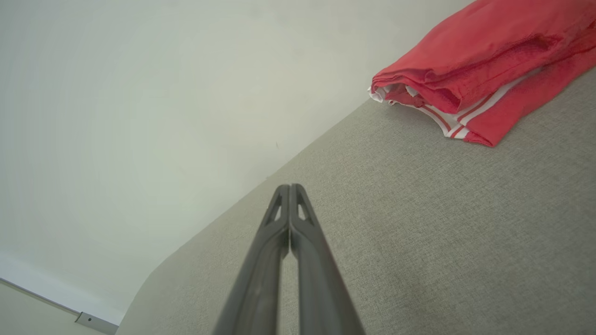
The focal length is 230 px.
Need to know if pixel (543, 303) is further from the camera than pixel (154, 320).
No

Need to know if pixel (370, 255) is further from the camera than pixel (358, 200).
No

Need to know if pixel (51, 273) is further from the camera than pixel (381, 244).
Yes

